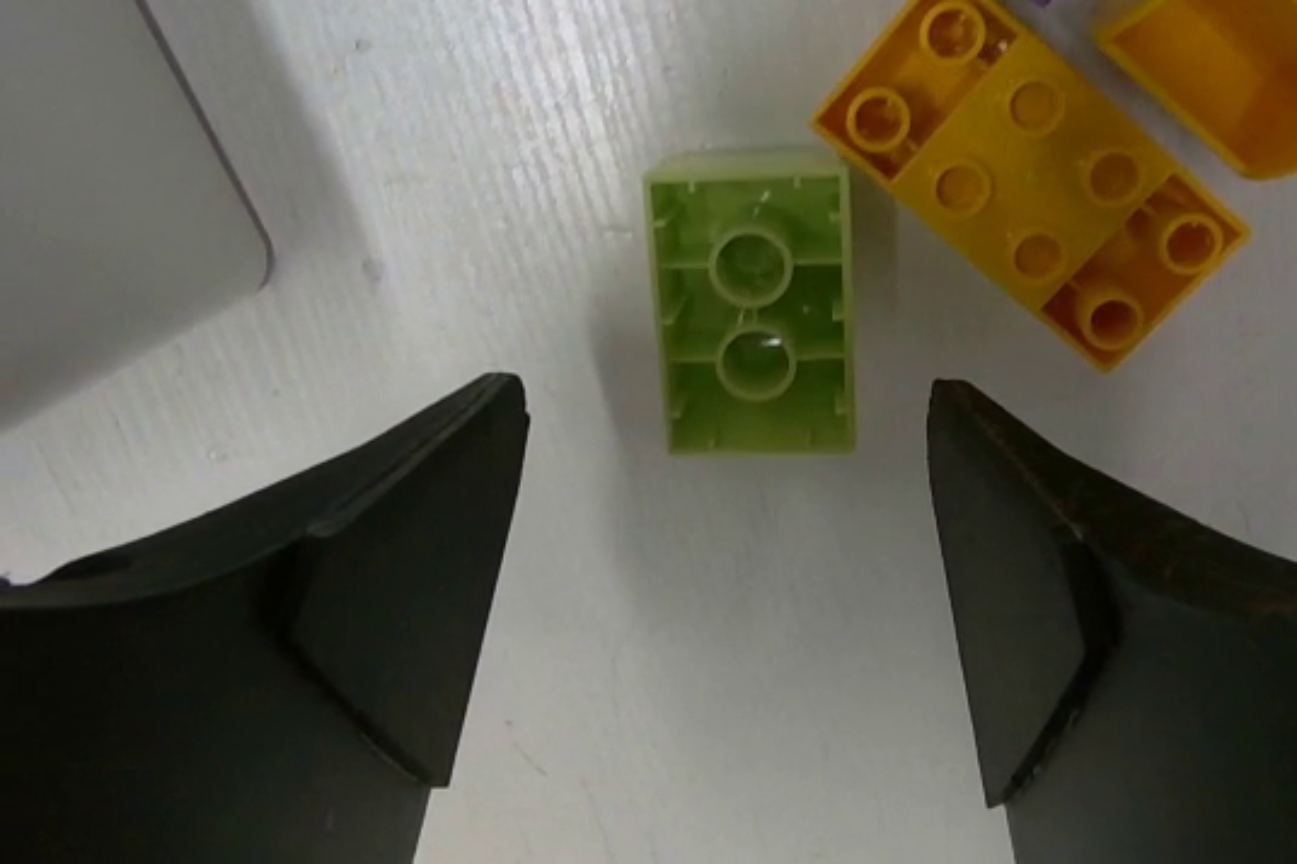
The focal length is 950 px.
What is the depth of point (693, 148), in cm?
16.6
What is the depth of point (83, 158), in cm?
14.4
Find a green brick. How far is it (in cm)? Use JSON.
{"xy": [751, 226], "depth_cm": 14.5}
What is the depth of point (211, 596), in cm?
6.7
